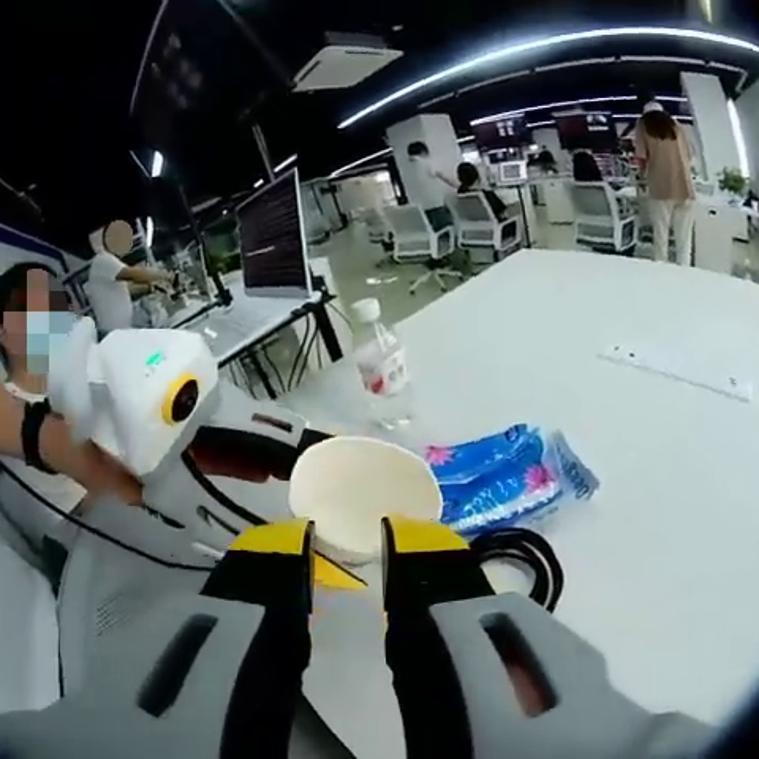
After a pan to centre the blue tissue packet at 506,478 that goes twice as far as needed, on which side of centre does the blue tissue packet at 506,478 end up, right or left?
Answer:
left
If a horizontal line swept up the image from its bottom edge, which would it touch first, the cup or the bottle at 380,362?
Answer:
the cup
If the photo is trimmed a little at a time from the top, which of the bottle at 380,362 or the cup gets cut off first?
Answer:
the bottle
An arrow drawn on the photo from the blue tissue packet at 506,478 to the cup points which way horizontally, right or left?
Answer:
left
